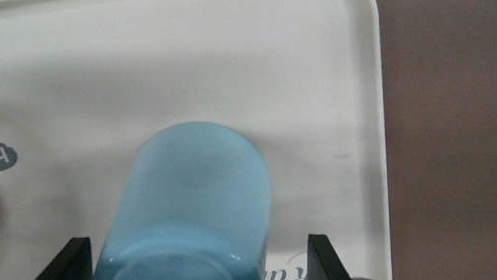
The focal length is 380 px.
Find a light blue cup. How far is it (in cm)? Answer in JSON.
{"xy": [187, 224], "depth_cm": 11.6}
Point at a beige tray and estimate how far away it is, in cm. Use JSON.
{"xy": [340, 37], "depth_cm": 18.0}
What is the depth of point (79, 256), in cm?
13.9
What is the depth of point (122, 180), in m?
0.199
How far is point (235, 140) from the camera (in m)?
0.184
